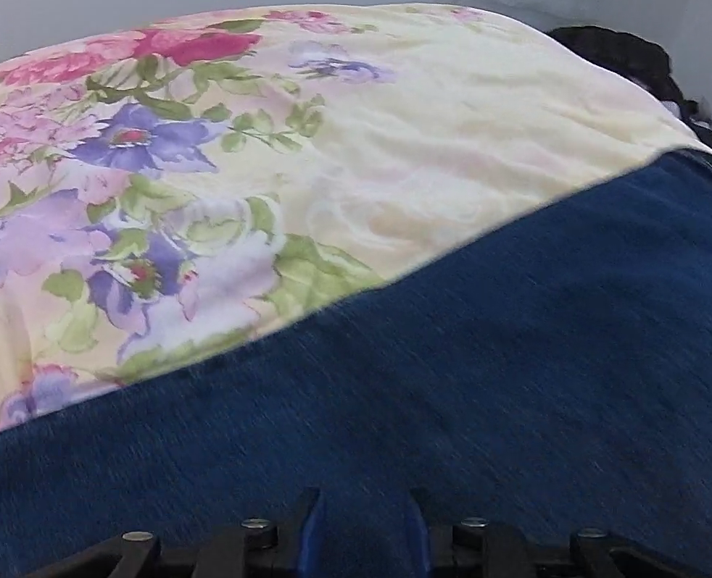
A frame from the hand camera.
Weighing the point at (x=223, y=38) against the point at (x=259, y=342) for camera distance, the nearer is the point at (x=259, y=342).
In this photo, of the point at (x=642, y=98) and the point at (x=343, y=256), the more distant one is the point at (x=642, y=98).
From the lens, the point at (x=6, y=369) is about 19.8 cm away.
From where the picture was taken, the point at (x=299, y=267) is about 26.4 cm away.
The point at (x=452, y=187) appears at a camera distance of 33.4 cm.
